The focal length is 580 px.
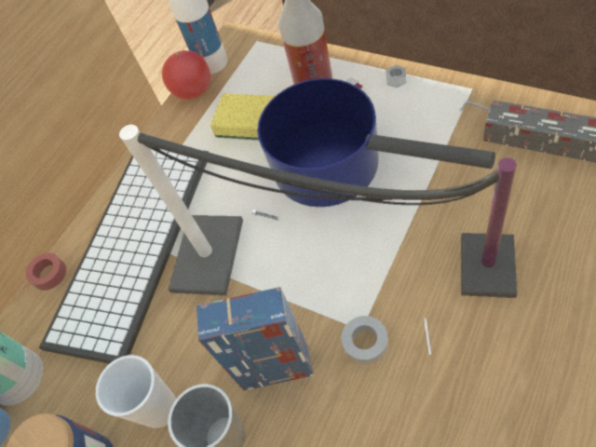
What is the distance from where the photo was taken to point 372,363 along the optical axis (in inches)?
28.47

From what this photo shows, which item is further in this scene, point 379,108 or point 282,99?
point 379,108

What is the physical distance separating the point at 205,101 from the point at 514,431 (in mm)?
708

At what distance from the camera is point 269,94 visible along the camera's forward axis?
100.4cm

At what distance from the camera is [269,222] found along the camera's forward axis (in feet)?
2.834

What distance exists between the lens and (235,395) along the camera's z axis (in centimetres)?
73.5

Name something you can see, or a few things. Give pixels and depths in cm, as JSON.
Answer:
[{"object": "keyboard", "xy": [121, 266], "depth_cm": 84.9}, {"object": "nut", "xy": [394, 73], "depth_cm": 96.9}]

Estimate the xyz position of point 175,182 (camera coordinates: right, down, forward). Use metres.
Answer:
(-0.190, -0.063, 0.914)

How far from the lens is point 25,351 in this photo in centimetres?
77.7

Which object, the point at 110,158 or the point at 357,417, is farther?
the point at 110,158

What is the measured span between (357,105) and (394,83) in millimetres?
115

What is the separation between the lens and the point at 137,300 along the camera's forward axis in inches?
32.05

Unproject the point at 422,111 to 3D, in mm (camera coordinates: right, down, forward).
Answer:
(198, -178, 923)

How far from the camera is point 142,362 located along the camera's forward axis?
0.679 metres

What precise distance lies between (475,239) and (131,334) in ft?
1.564

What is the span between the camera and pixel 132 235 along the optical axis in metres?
0.875

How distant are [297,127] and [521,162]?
1.131 ft
